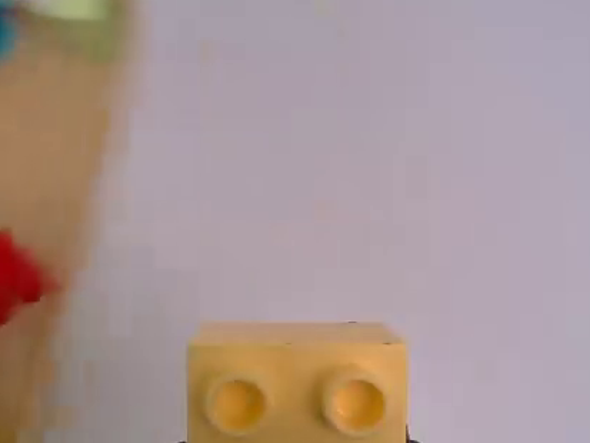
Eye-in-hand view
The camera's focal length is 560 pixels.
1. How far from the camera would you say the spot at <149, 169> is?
0.260 metres.
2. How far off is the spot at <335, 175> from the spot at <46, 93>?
0.140 metres.
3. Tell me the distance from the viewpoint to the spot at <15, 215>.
0.242 metres.
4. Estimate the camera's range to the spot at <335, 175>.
0.276 metres.
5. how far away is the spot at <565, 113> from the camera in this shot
0.310 metres.
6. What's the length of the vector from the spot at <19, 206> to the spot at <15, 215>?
0.004 metres.
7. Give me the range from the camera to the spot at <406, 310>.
0.262 metres.
